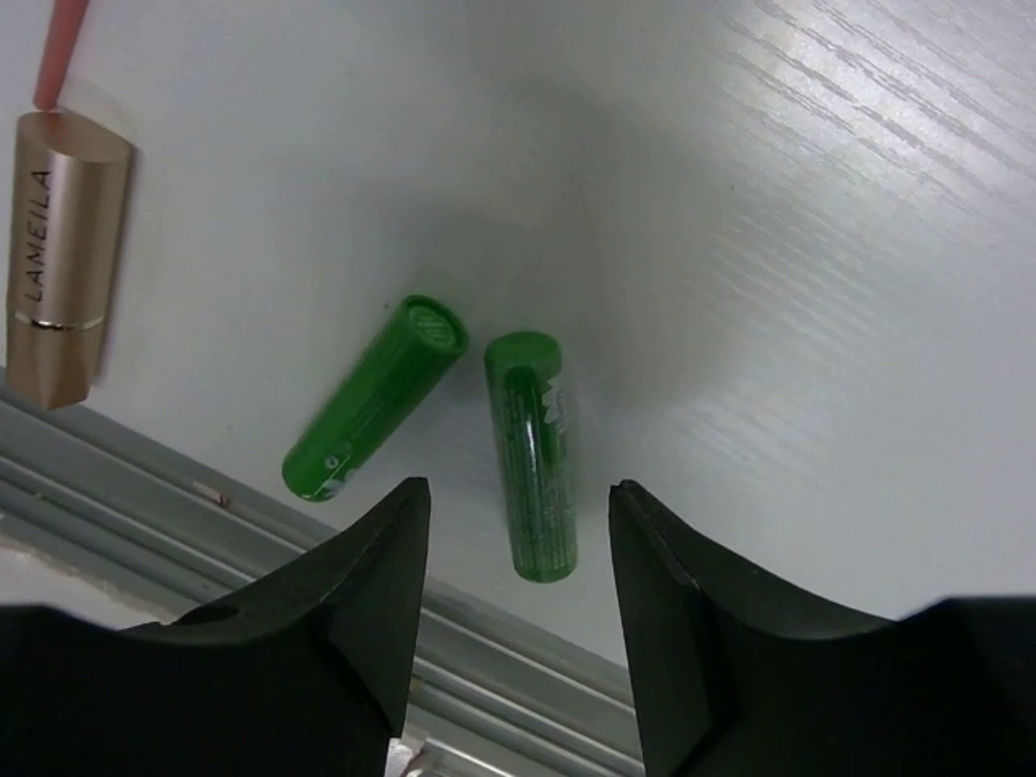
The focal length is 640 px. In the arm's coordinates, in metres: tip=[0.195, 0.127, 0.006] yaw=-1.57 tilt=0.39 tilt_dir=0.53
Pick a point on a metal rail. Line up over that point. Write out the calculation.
Metal rail: at (486, 648)
Going straight down, the gripper lands at: (525, 467)
Error right in the image ≈ -0.017 m
Error up in the image ≈ -0.092 m
Image right, in the arm's axes = (cos(yaw), sin(yaw)) = (cos(-1.57), sin(-1.57)) = (0.001, -1.000)
Image up, in the arm's axes = (-sin(yaw), cos(yaw)) = (1.000, 0.001)
Move = error right × image right + error up × image up = -0.017 × (0.001, -1.000) + (-0.092) × (1.000, 0.001) = (-0.092, 0.017) m
Goal = tip + move = (0.195, 0.127) + (-0.092, 0.017) = (0.103, 0.144) m
Distance to move = √((-0.092)² + 0.017²) = 0.094 m
Lined up before the move (within 0.02 m)? 0.094 ≥ 0.02, so no
